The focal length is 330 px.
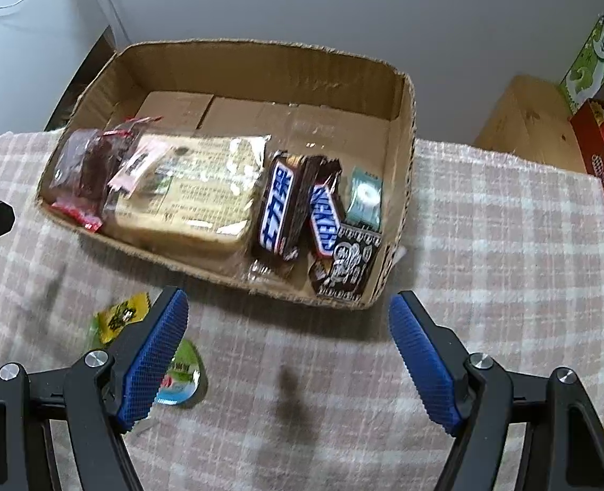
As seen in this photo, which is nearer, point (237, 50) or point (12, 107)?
point (237, 50)

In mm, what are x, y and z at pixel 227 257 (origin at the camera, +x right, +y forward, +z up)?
(-47, 203, -8)

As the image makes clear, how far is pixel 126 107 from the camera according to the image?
26.1 cm

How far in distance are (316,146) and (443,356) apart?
198 millimetres

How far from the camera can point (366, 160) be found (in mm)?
240

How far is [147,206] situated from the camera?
20.6 centimetres

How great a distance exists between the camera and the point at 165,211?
193 mm

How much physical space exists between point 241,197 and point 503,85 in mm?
754

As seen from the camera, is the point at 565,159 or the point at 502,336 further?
the point at 565,159

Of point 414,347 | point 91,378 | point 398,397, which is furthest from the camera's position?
point 398,397

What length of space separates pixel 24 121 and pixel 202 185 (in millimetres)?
518

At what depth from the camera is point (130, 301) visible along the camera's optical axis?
221 mm

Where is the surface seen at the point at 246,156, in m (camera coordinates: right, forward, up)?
(-0.037, 0.212, 0.059)

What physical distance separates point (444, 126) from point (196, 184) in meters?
0.821

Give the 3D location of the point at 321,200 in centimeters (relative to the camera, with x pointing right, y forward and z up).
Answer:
(1.3, 21.0, 2.9)

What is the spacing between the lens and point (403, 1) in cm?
46.7

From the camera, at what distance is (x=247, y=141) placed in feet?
0.711

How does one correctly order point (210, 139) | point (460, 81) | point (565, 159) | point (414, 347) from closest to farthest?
1. point (414, 347)
2. point (210, 139)
3. point (565, 159)
4. point (460, 81)

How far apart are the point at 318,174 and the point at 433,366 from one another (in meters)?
0.161

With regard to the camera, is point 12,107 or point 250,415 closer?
point 250,415

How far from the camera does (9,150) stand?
11.22 inches

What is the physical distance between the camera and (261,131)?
0.254 metres

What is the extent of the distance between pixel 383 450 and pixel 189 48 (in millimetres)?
339
